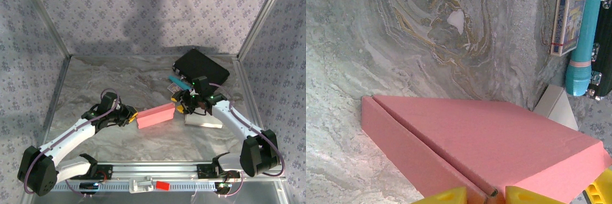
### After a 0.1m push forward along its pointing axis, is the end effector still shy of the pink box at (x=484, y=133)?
no

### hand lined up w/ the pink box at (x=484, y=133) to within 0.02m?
yes

